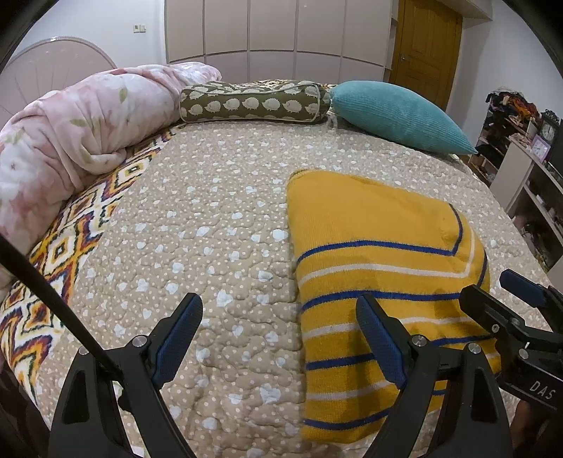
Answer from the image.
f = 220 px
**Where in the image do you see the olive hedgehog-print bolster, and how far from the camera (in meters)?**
(x=253, y=102), 0.466 m

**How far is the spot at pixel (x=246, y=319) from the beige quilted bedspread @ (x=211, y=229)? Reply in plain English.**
roughly 0.122 m

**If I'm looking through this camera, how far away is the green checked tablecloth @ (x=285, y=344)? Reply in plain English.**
The camera can't see the green checked tablecloth from here.

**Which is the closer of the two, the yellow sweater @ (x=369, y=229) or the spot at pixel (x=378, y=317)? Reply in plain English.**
The spot at pixel (x=378, y=317) is closest.

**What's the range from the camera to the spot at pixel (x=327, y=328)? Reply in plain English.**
0.124 m, roughly.

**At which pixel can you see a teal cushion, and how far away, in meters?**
(x=398, y=116), 0.406 m

